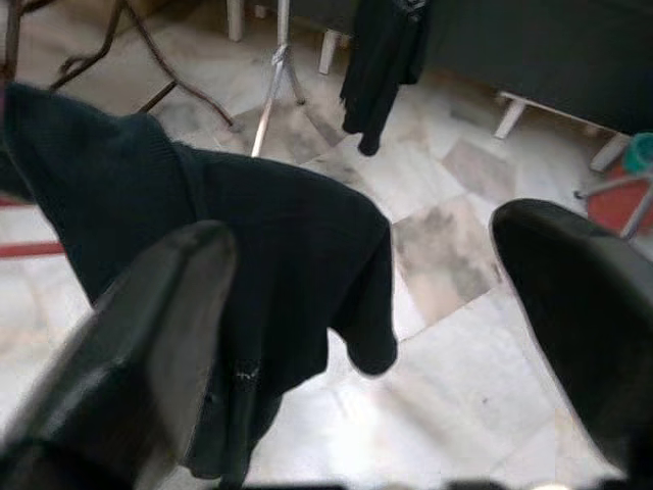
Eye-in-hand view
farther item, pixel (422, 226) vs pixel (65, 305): Pixel (422, 226)
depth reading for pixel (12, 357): 83 cm
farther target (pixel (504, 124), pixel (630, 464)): Pixel (504, 124)
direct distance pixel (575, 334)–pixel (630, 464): 2 cm
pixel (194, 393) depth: 8 cm
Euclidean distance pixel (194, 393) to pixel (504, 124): 161 cm
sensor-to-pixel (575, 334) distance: 7 cm
